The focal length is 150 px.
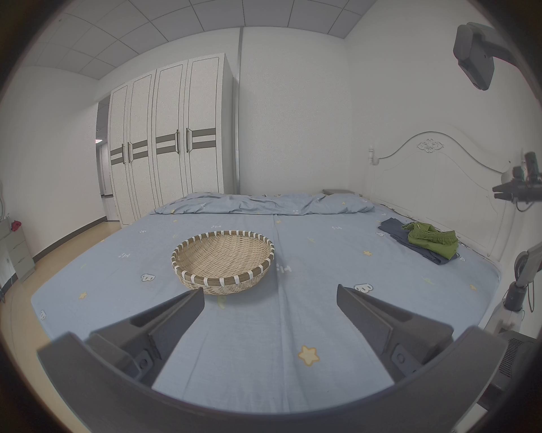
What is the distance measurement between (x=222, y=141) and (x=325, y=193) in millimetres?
1362

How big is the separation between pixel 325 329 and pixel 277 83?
228.7 cm

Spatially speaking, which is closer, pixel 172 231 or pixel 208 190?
pixel 172 231

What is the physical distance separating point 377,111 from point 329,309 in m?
1.82

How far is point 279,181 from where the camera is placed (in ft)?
6.22

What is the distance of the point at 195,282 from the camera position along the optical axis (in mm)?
245

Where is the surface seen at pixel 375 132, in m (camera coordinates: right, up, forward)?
(1.098, 0.884, 1.201)

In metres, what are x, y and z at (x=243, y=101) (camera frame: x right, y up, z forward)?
(-0.339, 1.441, 1.531)

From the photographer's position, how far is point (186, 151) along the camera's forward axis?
1.24 m

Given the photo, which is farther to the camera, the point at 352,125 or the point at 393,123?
the point at 352,125

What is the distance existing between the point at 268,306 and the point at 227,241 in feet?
0.91

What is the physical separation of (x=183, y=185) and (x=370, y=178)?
196.2cm

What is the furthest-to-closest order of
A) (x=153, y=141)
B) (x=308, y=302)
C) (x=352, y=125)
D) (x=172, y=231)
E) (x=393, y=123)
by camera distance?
(x=352, y=125)
(x=153, y=141)
(x=393, y=123)
(x=172, y=231)
(x=308, y=302)

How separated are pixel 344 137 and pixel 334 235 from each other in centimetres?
178.4

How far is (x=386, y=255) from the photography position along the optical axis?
1.479ft

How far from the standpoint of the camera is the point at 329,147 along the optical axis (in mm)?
1778

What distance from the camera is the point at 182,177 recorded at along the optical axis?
1317mm

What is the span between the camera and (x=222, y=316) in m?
0.26

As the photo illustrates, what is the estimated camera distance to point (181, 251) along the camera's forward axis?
0.38m

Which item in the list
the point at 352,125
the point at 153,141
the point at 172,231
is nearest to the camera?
the point at 172,231

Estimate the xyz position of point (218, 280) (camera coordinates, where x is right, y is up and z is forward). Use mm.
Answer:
(-94, -115, 246)

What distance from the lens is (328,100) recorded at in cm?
155.8
